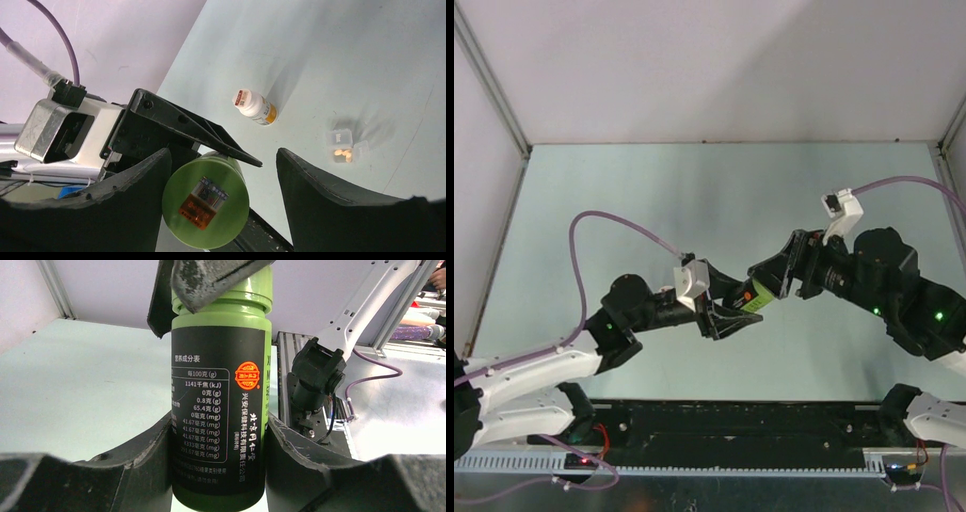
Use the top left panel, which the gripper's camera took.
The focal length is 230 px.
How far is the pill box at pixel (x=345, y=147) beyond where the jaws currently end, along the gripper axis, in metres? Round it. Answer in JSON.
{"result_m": 0.13}
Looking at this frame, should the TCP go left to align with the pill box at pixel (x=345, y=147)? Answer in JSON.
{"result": false}
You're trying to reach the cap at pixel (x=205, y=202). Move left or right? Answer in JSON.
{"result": "left"}
